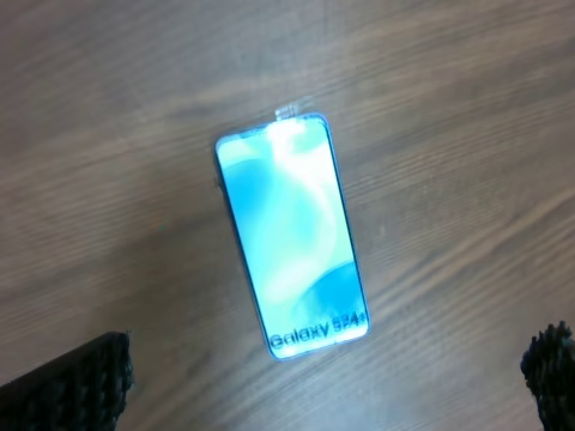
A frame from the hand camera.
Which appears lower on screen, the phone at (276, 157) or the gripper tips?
the gripper tips
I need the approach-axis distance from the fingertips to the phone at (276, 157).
about 172 mm
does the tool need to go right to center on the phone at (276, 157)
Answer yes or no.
no
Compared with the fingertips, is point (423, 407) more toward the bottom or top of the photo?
bottom
